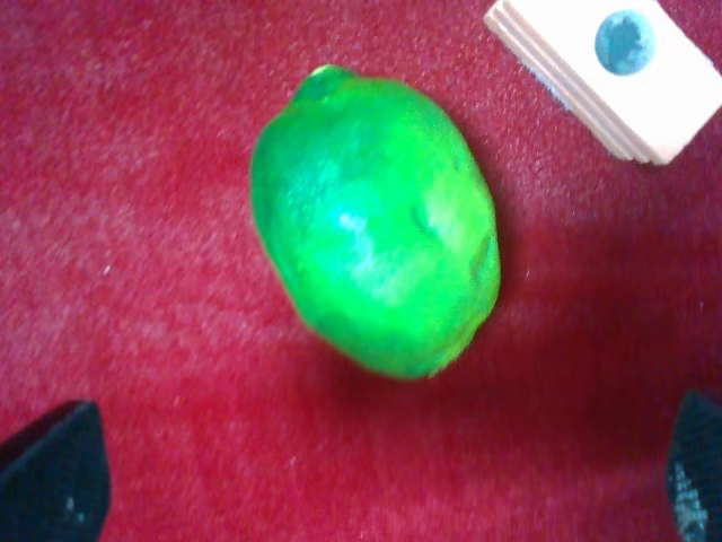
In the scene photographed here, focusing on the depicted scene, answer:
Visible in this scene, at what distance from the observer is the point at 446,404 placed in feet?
0.776

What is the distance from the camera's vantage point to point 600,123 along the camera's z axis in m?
0.208

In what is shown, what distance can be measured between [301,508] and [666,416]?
0.132m

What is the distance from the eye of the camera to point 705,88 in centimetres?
19.0

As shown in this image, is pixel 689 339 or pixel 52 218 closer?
pixel 52 218

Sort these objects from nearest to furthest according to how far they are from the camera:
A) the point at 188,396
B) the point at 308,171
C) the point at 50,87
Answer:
the point at 308,171 < the point at 50,87 < the point at 188,396

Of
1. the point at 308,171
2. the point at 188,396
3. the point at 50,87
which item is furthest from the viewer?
the point at 188,396

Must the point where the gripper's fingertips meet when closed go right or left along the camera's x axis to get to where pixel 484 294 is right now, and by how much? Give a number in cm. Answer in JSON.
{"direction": "right", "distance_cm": 2.7}

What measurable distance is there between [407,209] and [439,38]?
0.259 feet

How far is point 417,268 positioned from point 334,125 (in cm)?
4.0

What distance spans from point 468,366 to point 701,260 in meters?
0.087

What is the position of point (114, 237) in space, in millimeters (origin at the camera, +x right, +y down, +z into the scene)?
(-80, -12, 218)

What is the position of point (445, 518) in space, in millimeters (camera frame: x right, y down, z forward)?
(27, 86, 244)

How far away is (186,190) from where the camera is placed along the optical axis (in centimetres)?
21.7

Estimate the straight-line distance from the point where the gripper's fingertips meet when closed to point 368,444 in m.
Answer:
0.117

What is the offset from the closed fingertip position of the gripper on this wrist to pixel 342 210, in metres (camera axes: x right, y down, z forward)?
(-0.009, -0.045, 0.037)

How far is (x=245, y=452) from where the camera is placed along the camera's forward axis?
0.767 ft

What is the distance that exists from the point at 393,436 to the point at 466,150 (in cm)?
10.7

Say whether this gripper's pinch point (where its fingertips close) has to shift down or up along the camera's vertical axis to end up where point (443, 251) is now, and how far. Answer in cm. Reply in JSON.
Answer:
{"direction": "up", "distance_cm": 3.6}

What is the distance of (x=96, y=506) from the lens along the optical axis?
0.283ft

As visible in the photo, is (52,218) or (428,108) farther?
(52,218)

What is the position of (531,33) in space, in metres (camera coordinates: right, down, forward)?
(0.045, -0.067, 0.191)

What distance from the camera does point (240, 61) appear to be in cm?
21.1

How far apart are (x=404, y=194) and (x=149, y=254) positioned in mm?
98

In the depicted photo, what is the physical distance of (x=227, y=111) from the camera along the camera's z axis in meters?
0.213

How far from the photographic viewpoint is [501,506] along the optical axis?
245mm
